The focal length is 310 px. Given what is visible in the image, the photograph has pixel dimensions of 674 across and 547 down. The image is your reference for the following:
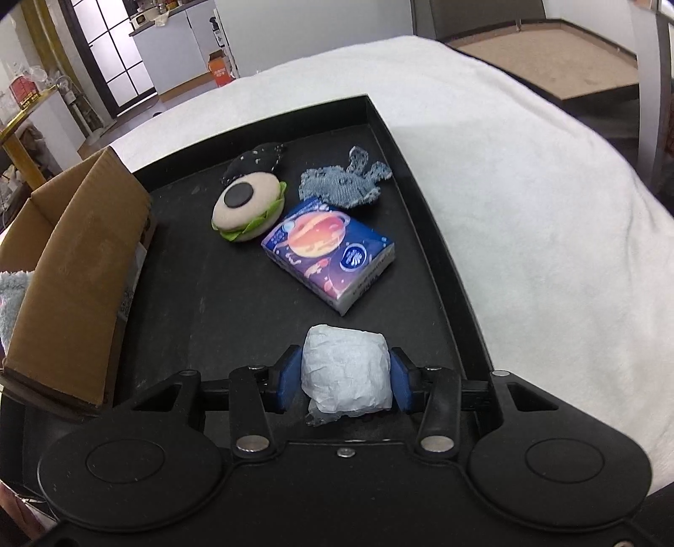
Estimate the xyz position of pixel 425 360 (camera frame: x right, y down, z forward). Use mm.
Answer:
(40, 42, 152)

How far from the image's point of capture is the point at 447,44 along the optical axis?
0.446m

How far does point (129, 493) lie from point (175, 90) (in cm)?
275.5

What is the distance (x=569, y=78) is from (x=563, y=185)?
1.150 feet

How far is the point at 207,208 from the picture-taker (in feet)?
0.814

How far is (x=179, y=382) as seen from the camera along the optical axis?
0.262 ft

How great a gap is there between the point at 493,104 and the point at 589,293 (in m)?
0.238

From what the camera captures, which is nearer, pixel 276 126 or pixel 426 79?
pixel 276 126

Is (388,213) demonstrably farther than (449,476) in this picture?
Yes

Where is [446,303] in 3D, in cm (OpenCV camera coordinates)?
(5.3, 1.3, 16.0)

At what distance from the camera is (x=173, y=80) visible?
1.851 m

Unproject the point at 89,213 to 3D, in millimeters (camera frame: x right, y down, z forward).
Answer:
(-173, -44, 157)

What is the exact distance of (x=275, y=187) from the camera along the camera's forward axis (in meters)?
0.212

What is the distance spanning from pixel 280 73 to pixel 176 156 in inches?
12.45

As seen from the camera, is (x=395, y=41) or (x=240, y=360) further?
(x=395, y=41)

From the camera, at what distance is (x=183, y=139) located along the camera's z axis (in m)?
0.380

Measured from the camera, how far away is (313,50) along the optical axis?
116.1 cm

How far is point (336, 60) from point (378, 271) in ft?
1.502

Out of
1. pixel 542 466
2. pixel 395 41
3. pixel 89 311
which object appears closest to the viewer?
pixel 542 466

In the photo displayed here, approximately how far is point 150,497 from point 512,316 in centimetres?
17.3

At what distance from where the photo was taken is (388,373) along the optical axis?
0.384 feet

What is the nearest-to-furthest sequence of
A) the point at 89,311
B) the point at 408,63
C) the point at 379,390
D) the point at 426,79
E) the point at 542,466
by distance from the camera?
the point at 542,466
the point at 379,390
the point at 89,311
the point at 426,79
the point at 408,63

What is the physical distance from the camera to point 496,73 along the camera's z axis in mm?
308
